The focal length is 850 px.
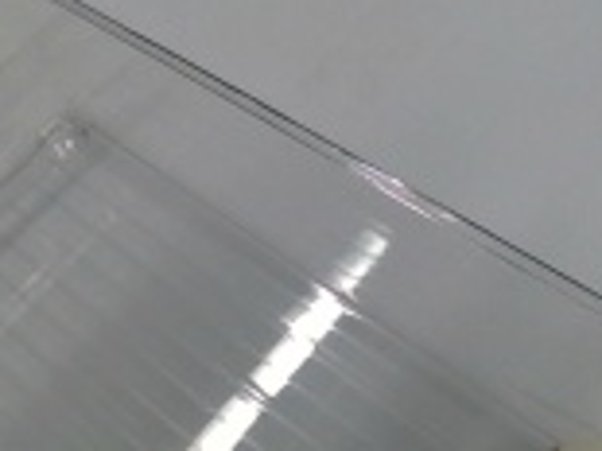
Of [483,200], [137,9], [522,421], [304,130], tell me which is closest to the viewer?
[522,421]

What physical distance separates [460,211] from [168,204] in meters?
0.097

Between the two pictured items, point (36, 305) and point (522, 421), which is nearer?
point (522, 421)

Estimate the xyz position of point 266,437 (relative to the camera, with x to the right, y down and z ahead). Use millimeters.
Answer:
(-10, 60, 240)

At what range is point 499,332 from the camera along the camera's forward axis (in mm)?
248

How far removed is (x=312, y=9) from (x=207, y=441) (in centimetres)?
16.7

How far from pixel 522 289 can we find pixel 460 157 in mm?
51

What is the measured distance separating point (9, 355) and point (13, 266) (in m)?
0.032

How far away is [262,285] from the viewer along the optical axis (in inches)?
10.42

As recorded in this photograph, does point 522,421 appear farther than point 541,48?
No

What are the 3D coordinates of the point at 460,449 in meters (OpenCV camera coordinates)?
(0.044, 0.061, 0.232)

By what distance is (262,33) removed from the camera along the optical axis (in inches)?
12.55

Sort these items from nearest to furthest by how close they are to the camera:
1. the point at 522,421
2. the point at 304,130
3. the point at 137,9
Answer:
the point at 522,421 → the point at 304,130 → the point at 137,9

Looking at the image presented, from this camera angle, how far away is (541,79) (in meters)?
0.291

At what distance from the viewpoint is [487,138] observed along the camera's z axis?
282mm

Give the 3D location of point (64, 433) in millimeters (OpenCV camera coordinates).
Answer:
(-70, 62, 249)

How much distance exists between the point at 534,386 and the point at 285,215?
3.73 inches

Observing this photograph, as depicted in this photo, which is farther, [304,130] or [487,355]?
[304,130]

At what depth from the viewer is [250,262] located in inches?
10.61

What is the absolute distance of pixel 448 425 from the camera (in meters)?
0.235

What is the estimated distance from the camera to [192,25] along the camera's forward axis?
0.326m

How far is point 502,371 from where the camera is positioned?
0.242 m
